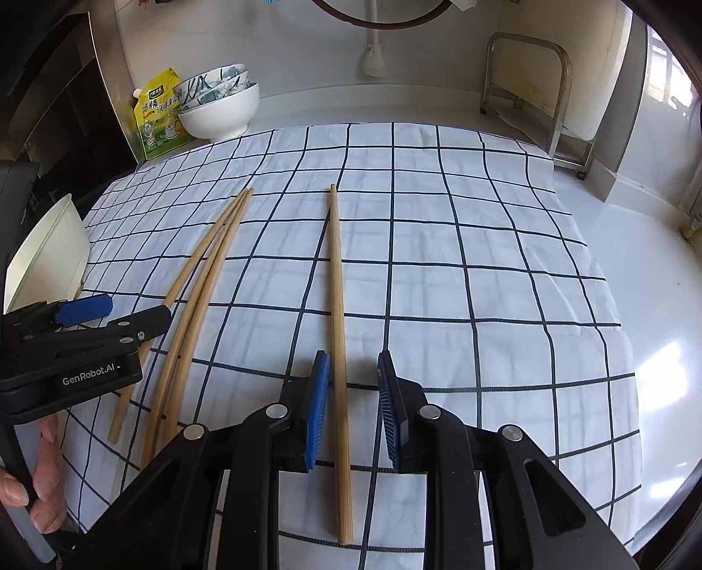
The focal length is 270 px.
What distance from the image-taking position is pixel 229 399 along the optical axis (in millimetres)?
122

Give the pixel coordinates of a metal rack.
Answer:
[557, 79]

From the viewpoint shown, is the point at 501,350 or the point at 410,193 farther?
the point at 410,193

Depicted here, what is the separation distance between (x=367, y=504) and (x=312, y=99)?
1.689 ft

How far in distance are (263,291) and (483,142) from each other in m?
0.248

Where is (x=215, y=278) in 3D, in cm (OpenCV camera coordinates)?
(-9.2, -1.4, 16.5)

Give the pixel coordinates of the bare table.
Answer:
(592,350)

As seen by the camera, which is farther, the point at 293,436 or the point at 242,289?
the point at 242,289

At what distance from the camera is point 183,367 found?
12.9cm

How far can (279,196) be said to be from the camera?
0.215 m

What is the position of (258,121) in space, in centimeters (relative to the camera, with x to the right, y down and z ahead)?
(-16.3, -30.8, 37.3)

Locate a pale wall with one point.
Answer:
[306,57]

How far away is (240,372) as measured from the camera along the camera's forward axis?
130mm

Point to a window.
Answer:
[667,83]

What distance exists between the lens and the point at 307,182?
22.5 centimetres

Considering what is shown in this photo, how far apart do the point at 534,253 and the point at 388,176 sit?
0.139 metres

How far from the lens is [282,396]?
0.088m

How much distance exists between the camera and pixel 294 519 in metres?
0.087

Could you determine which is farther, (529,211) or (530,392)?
(529,211)

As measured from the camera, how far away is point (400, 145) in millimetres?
239

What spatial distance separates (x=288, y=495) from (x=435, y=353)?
9.8cm
